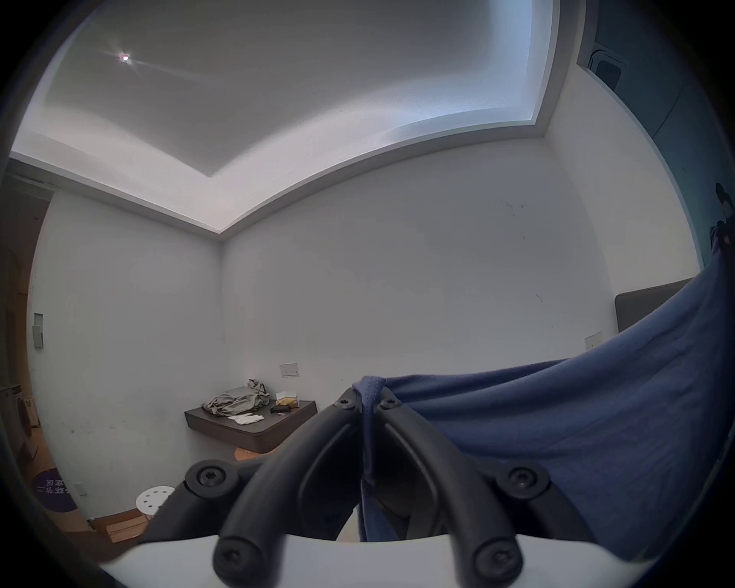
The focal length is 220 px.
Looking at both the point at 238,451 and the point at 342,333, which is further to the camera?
the point at 342,333

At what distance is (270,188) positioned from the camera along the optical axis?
1.688 metres

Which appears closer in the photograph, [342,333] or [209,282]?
[342,333]

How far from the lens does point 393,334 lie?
1.340 m

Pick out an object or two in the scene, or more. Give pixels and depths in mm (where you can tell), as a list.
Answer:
- shirt (557, 430)
- white stool (153, 503)
- dark wall shelf (254, 430): 946 mm

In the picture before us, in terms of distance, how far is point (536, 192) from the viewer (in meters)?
1.113

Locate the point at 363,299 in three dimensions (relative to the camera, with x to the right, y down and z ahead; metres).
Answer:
(-0.029, 0.028, 1.421)

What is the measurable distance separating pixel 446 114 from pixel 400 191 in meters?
0.838

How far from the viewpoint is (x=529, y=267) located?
3.642ft

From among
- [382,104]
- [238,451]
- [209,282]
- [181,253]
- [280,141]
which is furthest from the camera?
[209,282]

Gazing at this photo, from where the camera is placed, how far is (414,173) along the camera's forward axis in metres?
1.397

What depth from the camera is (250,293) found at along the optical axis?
1.734m

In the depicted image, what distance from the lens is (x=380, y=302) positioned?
1.385 m

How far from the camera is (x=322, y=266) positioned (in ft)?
5.048

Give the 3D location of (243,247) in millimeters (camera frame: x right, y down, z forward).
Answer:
(-1181, -448, 1826)

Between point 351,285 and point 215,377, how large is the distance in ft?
4.946

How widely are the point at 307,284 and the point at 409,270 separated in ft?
2.432

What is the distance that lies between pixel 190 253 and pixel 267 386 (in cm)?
142.3
